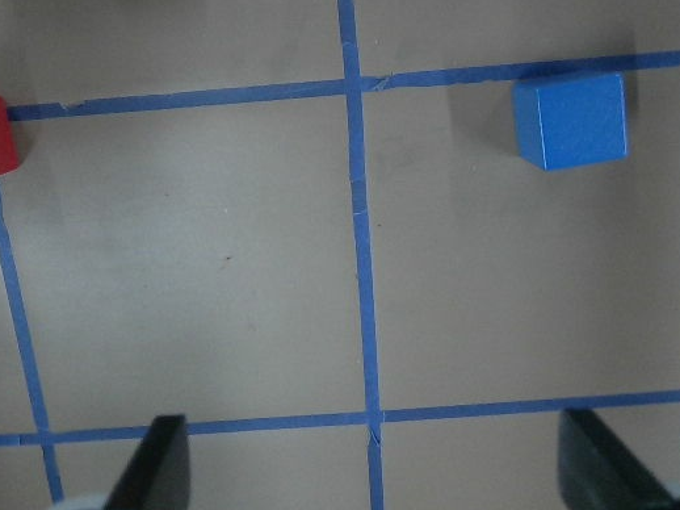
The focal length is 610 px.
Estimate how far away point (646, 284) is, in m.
0.419
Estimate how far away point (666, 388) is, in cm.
43.8
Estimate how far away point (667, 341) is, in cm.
42.9
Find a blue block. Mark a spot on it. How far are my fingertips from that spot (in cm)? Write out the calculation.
Where the fingertips would meet: pixel (369, 425), depth ≈ 16.0 cm
Blue block: pixel (567, 116), depth ≈ 34.3 cm
Forward = object depth − fingertip depth = 34.3 − 16.0 = 18.3 cm
Right of the fingertips ≈ 12.5 cm
Down from the fingertips ≈ -10.8 cm
Total distance = √(forward² + right² + down²) = √(18.3² + 12.5² + (-10.8)²) = 24.7 cm
